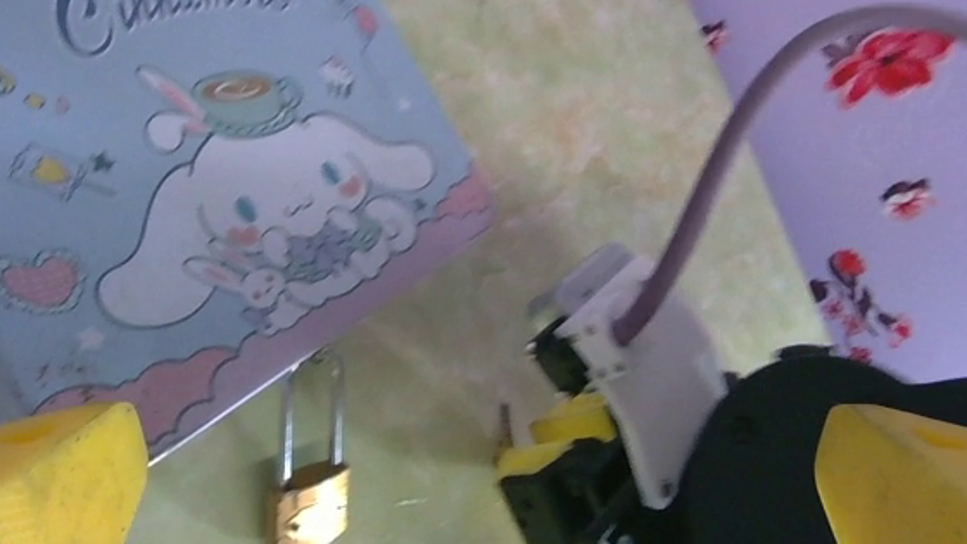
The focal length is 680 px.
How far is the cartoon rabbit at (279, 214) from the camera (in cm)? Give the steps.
Real size ~ 8.6 cm
Endpoints: (156, 191), (414, 241)
Size in pixels = sqrt((414 - 156)**2 + (241 - 191)**2) = 263 px
Depth = focal length * real size / size in pixels = 680 * 8.6 / 263 = 22.2 cm
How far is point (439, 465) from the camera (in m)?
0.30
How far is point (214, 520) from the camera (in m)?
0.23
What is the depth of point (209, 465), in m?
0.23
